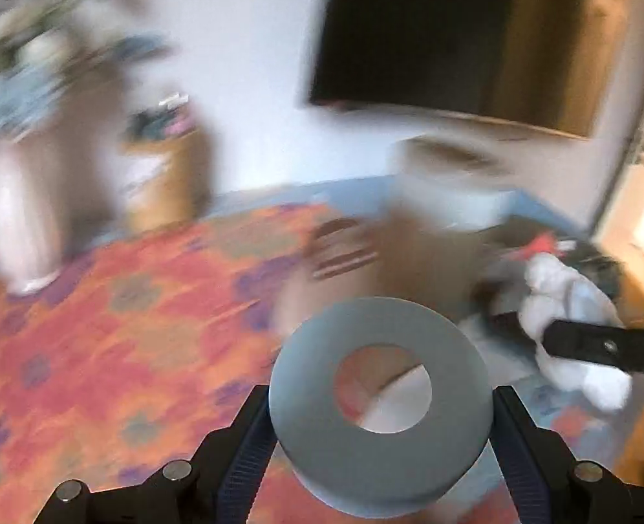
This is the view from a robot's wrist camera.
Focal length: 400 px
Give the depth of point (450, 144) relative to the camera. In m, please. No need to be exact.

Estimated at 0.23 meters.

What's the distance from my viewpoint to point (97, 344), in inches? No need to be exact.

Close to 12 inches.

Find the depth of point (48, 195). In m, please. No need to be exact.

About 0.34 meters.

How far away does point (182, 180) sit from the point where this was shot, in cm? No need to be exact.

44 centimeters from the camera.

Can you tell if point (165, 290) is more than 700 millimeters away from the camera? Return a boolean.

False

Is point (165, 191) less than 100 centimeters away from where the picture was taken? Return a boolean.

True

